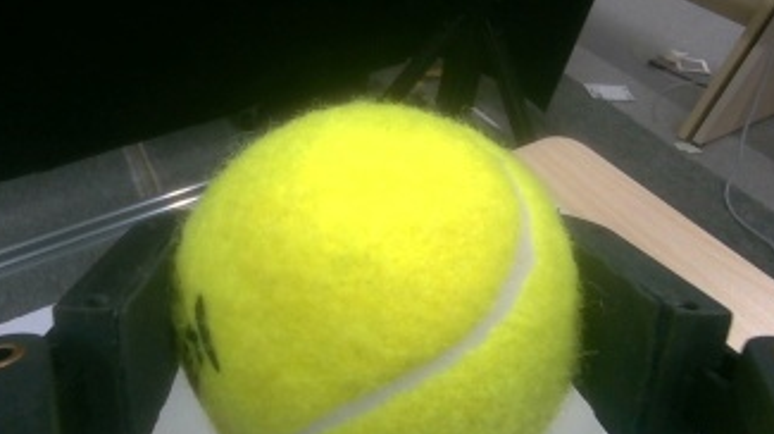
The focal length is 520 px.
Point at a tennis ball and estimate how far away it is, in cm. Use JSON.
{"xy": [375, 296], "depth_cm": 6.4}
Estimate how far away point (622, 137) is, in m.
1.473
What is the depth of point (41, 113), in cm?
109.1
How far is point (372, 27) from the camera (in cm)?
136.2
